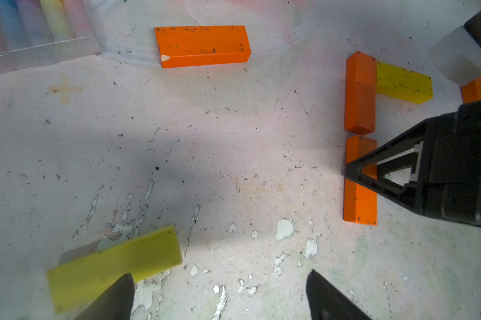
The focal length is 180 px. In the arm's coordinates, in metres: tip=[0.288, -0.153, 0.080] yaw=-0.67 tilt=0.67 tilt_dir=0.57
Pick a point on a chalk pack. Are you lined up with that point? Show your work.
Chalk pack: at (22, 28)
Where the gripper would land if lowered straight down: (200, 246)
Gap right in the picture ≈ -0.140 m
Gap up in the picture ≈ 0.161 m
Picture right, in the arm's axes = (cos(yaw), sin(yaw)) = (cos(-0.67), sin(-0.67)) = (0.784, -0.621)
Picture up, in the arm's axes = (-sin(yaw), cos(yaw)) = (0.621, 0.784)
Move = gap right × picture right + gap up × picture up = -0.140 × (0.784, -0.621) + 0.161 × (0.621, 0.784) = (-0.010, 0.213) m
Target = tip + move = (0.288, -0.153) + (-0.010, 0.213) = (0.278, 0.060) m
Distance to move = √((-0.010)² + 0.213²) = 0.213 m
Lined up (within 0.02 m)? 0.213 ≥ 0.02, so no
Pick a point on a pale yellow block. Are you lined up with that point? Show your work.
Pale yellow block: at (112, 265)
Where the gripper would land if lowered straight down: (200, 246)
Gap right in the picture ≈ -0.066 m
Gap up in the picture ≈ -0.007 m
Picture right, in the arm's axes = (cos(yaw), sin(yaw)) = (cos(-0.67), sin(-0.67)) = (0.784, -0.621)
Picture up, in the arm's axes = (-sin(yaw), cos(yaw)) = (0.621, 0.784)
Move = gap right × picture right + gap up × picture up = -0.066 × (0.784, -0.621) + (-0.007) × (0.621, 0.784) = (-0.056, 0.035) m
Target = tip + move = (0.288, -0.153) + (-0.056, 0.035) = (0.232, -0.118) m
Distance to move = √((-0.056)² + 0.035²) = 0.066 m
Lined up (within 0.02 m)? 0.066 ≥ 0.02, so no
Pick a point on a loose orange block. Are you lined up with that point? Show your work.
Loose orange block: at (203, 46)
Where the gripper would land if lowered straight down: (200, 246)
Gap right in the picture ≈ -0.002 m
Gap up in the picture ≈ 0.171 m
Picture right, in the arm's axes = (cos(yaw), sin(yaw)) = (cos(-0.67), sin(-0.67)) = (0.784, -0.621)
Picture up, in the arm's axes = (-sin(yaw), cos(yaw)) = (0.621, 0.784)
Move = gap right × picture right + gap up × picture up = -0.002 × (0.784, -0.621) + 0.171 × (0.621, 0.784) = (0.105, 0.135) m
Target = tip + move = (0.288, -0.153) + (0.105, 0.135) = (0.393, -0.018) m
Distance to move = √(0.105² + 0.135²) = 0.171 m
Lined up (within 0.02 m)? 0.171 ≥ 0.02, so no
